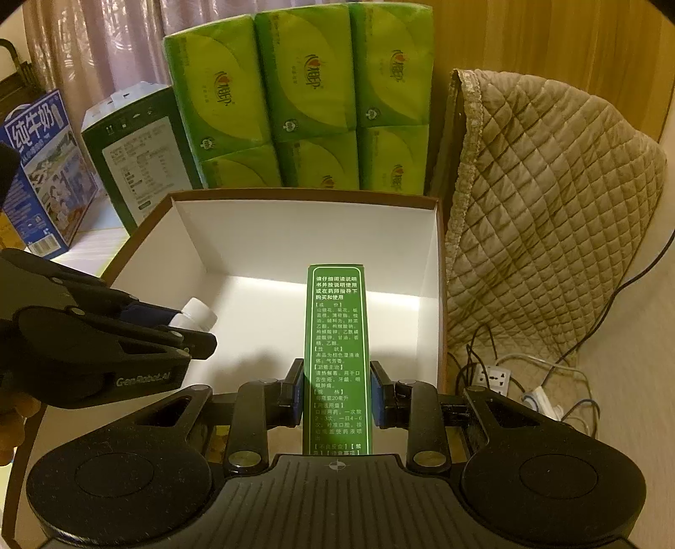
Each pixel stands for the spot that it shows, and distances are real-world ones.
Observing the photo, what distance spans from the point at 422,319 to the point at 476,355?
38.8 cm

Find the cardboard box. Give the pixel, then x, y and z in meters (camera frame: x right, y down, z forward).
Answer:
[295,237], at (-0.036, -0.047, 0.274)

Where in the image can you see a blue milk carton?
(42, 169)

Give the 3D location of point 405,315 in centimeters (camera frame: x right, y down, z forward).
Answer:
(6.4, 2.2, 28.8)

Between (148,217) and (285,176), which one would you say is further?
(285,176)

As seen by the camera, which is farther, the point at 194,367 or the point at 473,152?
the point at 473,152

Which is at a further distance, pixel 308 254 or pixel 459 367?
pixel 459 367

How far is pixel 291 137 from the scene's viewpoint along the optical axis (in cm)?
27.0

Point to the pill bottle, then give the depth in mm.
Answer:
(196, 315), 196 mm

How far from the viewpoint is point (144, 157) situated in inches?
11.88

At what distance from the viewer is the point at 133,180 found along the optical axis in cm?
31.1

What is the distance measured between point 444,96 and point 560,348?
1.787ft

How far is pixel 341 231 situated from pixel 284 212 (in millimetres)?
51

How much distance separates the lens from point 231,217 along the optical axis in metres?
0.27

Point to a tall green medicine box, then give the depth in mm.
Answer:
(338, 351), 132 mm

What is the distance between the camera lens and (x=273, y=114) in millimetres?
250

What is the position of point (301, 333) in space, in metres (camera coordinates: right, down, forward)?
(-0.032, 0.039, 0.284)

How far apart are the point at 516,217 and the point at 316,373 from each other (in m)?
0.38

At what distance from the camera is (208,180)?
0.28 m

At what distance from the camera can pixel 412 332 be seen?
0.28 meters

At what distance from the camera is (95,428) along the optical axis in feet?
0.57
